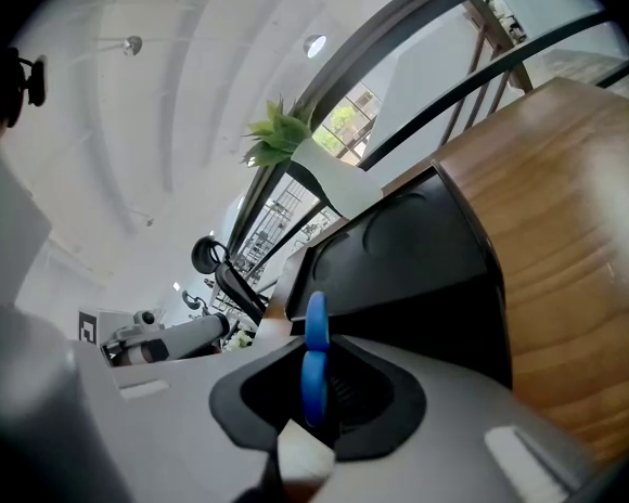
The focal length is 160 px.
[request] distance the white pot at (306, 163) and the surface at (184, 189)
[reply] 574.1 cm
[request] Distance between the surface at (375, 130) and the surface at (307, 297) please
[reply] 186.3 cm
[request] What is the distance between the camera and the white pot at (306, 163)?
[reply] 29.3 cm
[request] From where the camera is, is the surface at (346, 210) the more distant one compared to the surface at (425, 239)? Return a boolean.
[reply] true
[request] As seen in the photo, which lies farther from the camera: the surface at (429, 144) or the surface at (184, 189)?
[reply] the surface at (184, 189)
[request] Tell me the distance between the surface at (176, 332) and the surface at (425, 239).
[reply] 23.1 cm
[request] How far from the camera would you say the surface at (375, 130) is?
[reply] 141.2 cm
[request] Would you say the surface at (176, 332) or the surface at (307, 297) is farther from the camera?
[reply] the surface at (307, 297)
